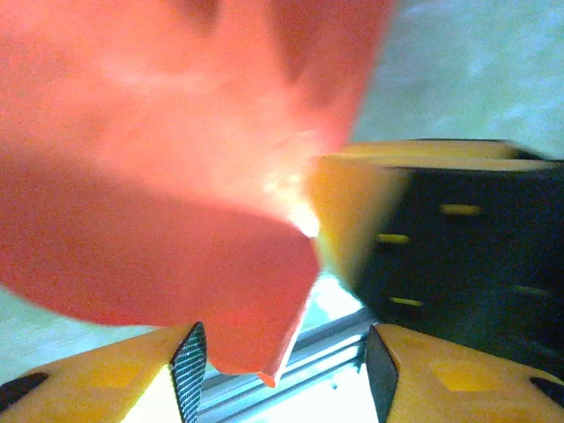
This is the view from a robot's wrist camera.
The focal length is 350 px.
[request] Tell me the distance between the camera and the spot at pixel (115, 86).
[reply] 139 millimetres.
[request] Give the depth of the spot at pixel (517, 166) relative to the camera.
[reply] 82 millimetres.
[request] Any idea how far the spot at pixel (129, 41) is from the spot at pixel (517, 166)?
[reply] 137 millimetres.
[request] I want to know how far the spot at pixel (349, 404) is from the camera.
[reply] 443 millimetres.
[request] Is the spot at pixel (524, 12) more remote from the camera than the spot at pixel (479, 144)? Return a boolean.
[reply] True
[request] The spot at pixel (524, 12) to the spot at pixel (349, 404), how far?
[reply] 444 millimetres.
